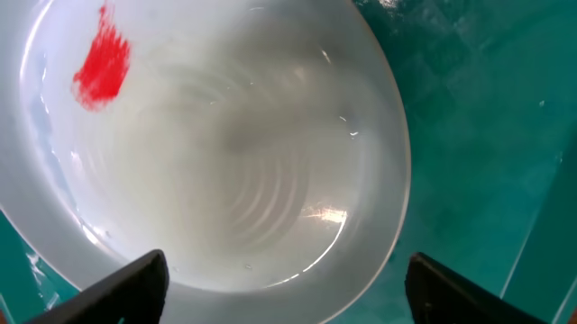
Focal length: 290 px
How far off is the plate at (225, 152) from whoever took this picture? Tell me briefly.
Depth: 13.2 cm.
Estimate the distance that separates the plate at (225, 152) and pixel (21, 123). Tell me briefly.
About 10.8 cm.
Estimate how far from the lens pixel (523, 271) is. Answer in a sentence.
I'd estimate 12.8 cm.
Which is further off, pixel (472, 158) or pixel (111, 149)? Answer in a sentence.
It's pixel (111, 149).
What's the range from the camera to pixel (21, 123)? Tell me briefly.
Roughly 14.6 cm from the viewpoint.
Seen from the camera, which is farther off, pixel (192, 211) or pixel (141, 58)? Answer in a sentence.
The more distant is pixel (192, 211).
